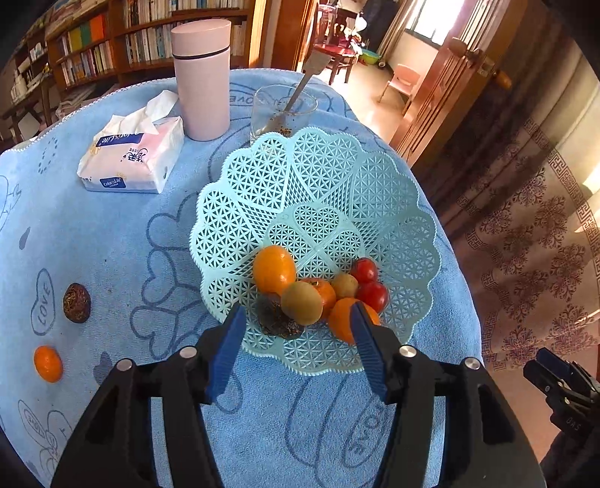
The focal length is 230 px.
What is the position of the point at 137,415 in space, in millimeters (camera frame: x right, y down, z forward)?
(-50, 52, 44)

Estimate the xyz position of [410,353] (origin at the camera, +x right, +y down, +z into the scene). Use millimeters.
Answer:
(42, 40, 72)

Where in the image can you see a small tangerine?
[48,363]

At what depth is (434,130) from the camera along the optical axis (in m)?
0.486

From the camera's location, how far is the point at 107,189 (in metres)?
0.198

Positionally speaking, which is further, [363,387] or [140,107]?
[140,107]

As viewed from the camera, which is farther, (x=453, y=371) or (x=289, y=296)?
(x=289, y=296)

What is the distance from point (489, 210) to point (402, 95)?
103.08 inches

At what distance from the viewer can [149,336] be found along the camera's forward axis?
0.543 feet

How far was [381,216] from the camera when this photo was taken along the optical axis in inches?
9.25

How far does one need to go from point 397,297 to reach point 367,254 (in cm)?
5.7

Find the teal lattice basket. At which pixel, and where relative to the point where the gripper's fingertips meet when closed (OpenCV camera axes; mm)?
(319, 180), offset (23, -107, 110)

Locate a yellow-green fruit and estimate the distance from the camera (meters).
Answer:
(302, 303), 0.153 meters

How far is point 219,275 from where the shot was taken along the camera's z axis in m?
0.170

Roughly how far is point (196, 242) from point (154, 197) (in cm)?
11.2

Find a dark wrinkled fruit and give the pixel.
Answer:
[76, 302]

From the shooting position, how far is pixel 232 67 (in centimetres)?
79.0

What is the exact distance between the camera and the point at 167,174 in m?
0.223

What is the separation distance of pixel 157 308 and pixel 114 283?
58 mm

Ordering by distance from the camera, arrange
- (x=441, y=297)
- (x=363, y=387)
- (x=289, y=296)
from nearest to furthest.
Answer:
(x=289, y=296)
(x=363, y=387)
(x=441, y=297)

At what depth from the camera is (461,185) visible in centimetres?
71.0
